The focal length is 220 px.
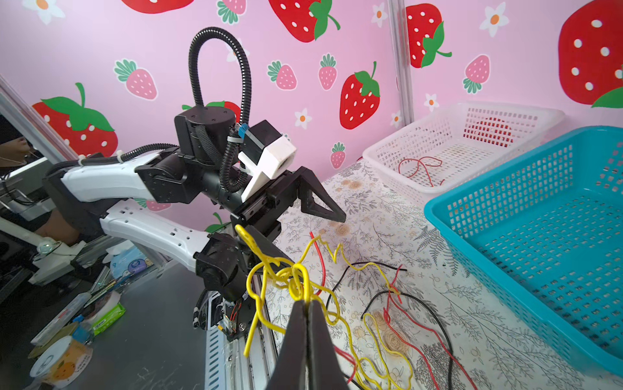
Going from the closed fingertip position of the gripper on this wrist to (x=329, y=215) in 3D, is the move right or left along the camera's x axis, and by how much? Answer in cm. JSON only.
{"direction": "right", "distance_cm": 3.0}

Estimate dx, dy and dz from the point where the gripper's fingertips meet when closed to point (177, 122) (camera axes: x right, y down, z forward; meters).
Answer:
(-0.159, -0.128, 0.174)

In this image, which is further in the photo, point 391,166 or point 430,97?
point 430,97

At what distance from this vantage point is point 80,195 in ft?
1.19

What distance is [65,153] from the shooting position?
0.55 meters

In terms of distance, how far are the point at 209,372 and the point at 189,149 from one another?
376mm

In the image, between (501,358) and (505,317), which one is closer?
(501,358)

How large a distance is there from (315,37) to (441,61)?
39.0cm

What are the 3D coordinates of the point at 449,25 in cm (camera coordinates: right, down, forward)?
(39.3, -42.4, 60.3)

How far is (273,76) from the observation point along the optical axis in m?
0.66

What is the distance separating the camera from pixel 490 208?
39.8 cm

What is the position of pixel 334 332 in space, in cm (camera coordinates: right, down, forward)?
(4.6, 23.1, 37.7)

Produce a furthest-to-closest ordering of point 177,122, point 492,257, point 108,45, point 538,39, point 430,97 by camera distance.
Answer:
1. point 430,97
2. point 108,45
3. point 538,39
4. point 492,257
5. point 177,122

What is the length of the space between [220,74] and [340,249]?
54.6cm

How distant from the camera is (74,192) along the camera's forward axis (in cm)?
36.3

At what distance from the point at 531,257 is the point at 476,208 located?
0.329 ft

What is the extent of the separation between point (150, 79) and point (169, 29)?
12.5 cm

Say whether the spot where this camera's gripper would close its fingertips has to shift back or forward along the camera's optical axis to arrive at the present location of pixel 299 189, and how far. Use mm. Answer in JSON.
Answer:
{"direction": "forward", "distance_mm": 212}

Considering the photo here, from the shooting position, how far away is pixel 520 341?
287mm

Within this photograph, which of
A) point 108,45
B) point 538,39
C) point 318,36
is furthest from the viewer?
point 318,36

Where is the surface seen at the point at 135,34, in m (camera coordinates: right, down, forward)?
(-0.412, -0.348, 0.522)

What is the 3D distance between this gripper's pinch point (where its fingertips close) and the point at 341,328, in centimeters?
33.8

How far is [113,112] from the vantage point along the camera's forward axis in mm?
561

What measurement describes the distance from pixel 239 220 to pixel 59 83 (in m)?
0.62

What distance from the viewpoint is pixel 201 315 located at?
0.49 meters

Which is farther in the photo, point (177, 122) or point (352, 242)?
point (352, 242)

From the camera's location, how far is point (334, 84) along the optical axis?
0.73 metres
